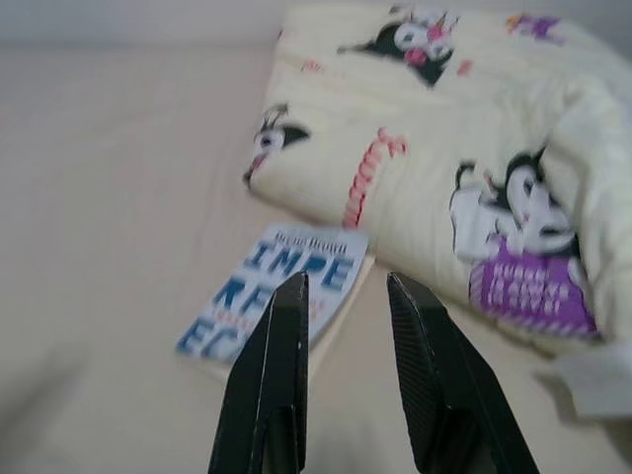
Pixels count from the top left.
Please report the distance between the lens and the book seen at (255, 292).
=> 45.5 cm
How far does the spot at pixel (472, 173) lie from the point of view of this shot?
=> 45.8 cm
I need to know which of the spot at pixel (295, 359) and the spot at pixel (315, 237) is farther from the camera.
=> The spot at pixel (315, 237)
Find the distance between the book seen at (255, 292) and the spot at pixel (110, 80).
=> 66.0 cm
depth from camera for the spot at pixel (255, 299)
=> 44.7 cm
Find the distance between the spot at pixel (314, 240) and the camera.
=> 49.5 cm
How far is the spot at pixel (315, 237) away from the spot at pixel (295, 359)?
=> 42.3 cm
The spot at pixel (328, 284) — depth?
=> 44.0 cm
